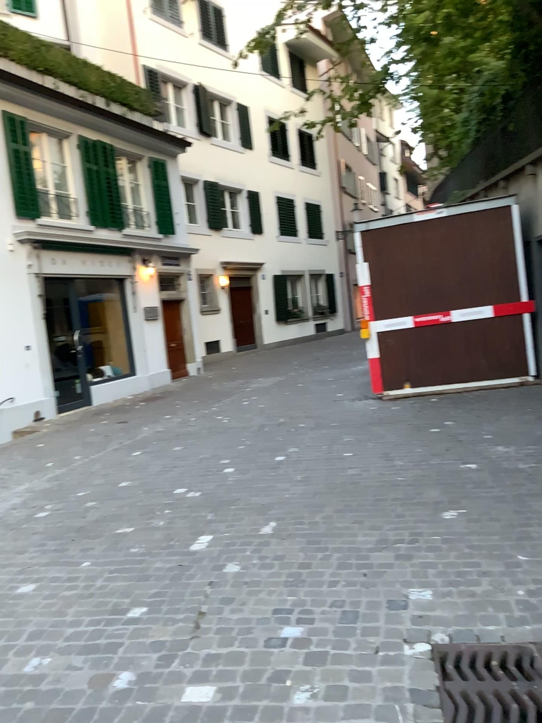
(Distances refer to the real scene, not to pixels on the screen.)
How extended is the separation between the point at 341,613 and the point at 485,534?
3.59ft

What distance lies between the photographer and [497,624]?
2496 mm

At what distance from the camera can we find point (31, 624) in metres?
2.94

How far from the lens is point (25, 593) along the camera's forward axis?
3.31m

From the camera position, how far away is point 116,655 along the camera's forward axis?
8.50 feet

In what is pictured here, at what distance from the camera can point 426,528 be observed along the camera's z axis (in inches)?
139

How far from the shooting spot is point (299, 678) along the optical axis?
227 centimetres

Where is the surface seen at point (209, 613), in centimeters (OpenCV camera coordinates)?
(-29, 122, 283)

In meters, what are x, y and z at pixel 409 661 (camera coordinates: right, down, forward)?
(0.53, 1.17, 2.30)

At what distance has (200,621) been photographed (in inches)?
109

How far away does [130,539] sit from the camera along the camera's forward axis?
3969 mm

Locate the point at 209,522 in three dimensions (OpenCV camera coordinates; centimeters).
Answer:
(-42, 116, 412)

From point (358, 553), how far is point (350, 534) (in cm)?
30

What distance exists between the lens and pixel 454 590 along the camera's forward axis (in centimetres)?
278
